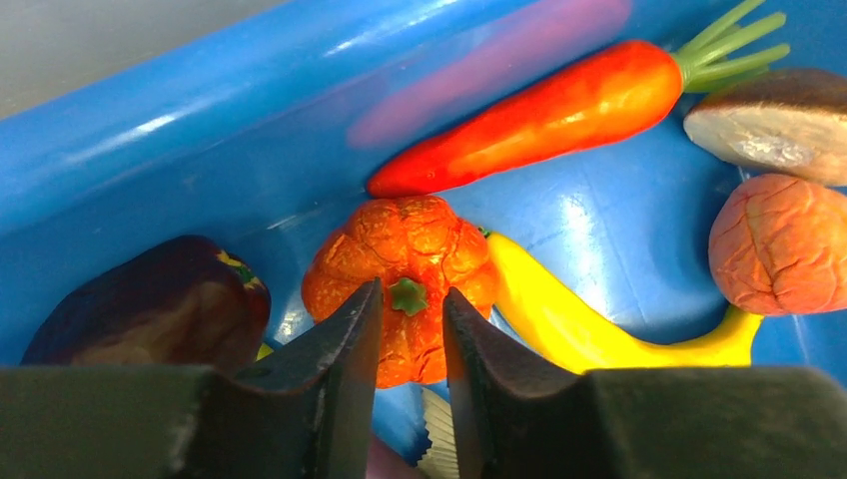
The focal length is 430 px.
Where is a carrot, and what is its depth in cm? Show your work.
Position in the image: (604, 99)
Edge pixels: (561, 69), (596, 146)
Span in the image = √((596 - 561)² + (146 - 69)²) = 85 px
Real span ≈ 3.6 cm
Depth = focal length × real span / span in the image = 430 × 3.6 / 85 = 18.2 cm
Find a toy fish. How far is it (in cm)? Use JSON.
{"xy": [768, 124], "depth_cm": 16.9}
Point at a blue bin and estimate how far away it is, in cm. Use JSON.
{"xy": [225, 144], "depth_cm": 9.3}
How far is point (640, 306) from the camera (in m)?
0.23
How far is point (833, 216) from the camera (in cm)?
17.6
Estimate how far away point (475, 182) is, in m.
0.21
